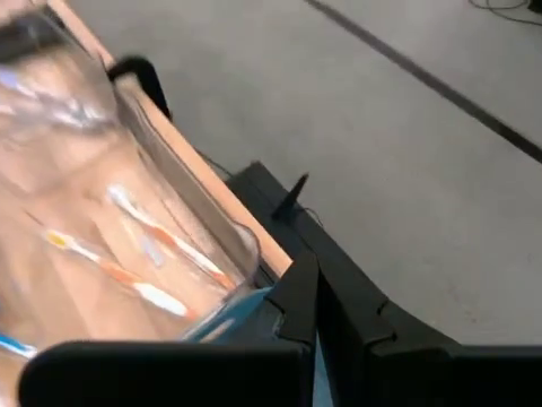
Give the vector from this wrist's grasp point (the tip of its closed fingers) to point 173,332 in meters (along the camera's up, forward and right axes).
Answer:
(-0.103, 0.238, -0.106)

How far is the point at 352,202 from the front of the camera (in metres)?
1.386

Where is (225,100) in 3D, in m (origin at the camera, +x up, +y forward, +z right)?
(0.465, 1.657, -0.205)

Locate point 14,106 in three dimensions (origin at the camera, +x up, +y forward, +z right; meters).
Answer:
(0.128, 0.491, -0.340)

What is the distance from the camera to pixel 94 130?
1.556 ft

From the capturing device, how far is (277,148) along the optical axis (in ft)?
4.979

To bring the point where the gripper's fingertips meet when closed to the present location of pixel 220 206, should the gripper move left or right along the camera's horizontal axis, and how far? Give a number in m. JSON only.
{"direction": "left", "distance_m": 0.068}

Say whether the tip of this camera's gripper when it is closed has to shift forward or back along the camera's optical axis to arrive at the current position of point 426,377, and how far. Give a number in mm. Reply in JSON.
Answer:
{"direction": "back", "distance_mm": 67}

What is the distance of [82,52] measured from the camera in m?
0.531

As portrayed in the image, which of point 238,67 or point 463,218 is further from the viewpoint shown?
point 238,67

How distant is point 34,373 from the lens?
3.6 centimetres

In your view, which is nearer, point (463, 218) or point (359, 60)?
point (463, 218)

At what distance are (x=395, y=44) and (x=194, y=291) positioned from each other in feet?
6.181

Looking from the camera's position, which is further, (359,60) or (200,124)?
(359,60)

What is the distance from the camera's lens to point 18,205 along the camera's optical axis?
0.419m

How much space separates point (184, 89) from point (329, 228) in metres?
0.935

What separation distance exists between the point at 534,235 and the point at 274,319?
1583mm

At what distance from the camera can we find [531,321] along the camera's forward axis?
45.64 inches

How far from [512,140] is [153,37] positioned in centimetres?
177.6

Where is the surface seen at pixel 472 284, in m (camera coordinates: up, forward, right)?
(-0.276, 1.226, 0.690)

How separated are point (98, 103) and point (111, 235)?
20.2 cm

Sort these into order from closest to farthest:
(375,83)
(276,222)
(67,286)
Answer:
(67,286), (276,222), (375,83)

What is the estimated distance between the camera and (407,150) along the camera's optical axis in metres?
1.509

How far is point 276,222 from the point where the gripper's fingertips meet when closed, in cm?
66.4

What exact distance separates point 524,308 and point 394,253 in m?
0.450

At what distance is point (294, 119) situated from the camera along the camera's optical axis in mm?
1597

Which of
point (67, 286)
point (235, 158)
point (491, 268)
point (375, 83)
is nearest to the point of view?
point (67, 286)
